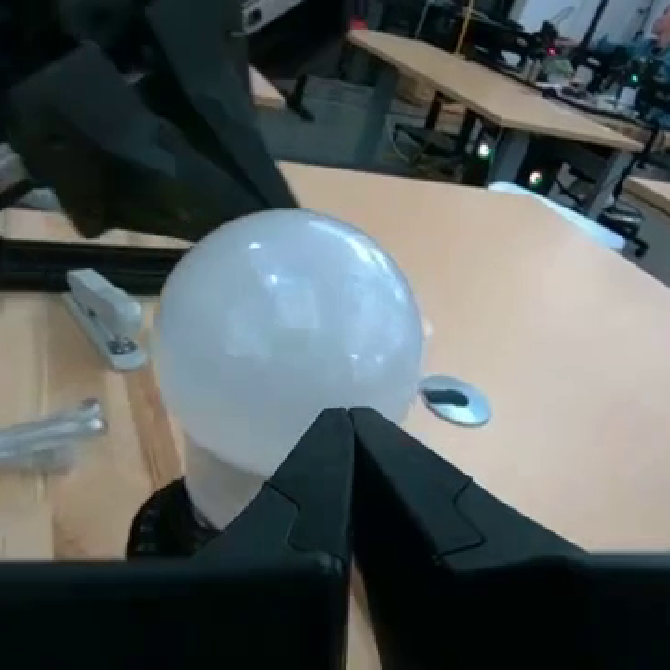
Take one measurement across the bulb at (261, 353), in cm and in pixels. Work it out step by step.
Actual size ≈ 6.2 cm
Edges: (170, 408), (398, 271)
Apparent size = √((398 − 170)² + (408 − 271)²) = 266 px
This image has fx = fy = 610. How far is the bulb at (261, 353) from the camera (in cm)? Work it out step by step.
Depth = focal length × actual size ÷ apparent size = 610 × 6.2 ÷ 266 = 14.2 cm
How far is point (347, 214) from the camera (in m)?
0.960
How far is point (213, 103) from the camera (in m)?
0.162
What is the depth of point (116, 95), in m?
0.155
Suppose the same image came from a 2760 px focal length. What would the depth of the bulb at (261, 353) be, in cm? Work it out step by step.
Depth = focal length × actual size ÷ apparent size = 2760 × 6.2 ÷ 266 = 64.3 cm
